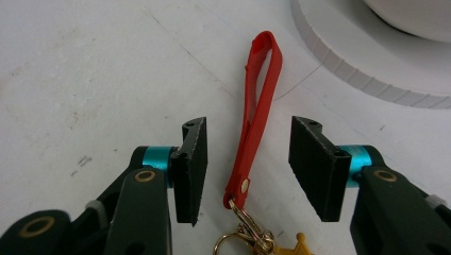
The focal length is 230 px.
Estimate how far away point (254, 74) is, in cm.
15.1
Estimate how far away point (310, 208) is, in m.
0.127
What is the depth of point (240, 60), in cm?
16.1
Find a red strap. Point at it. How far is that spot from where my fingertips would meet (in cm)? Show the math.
Where the fingertips would meet: at (243, 140), depth ≈ 11.2 cm
Red strap: at (264, 44), depth ≈ 15.4 cm
Ahead = object depth − fingertip depth = 15.4 − 11.2 = 4.2 cm
Right of the fingertips ≈ 1.7 cm
Down from the fingertips ≈ -6.2 cm
Total distance = √(ahead² + right² + down²) = √(4.2² + 1.7² + (-6.2)²) = 7.7 cm
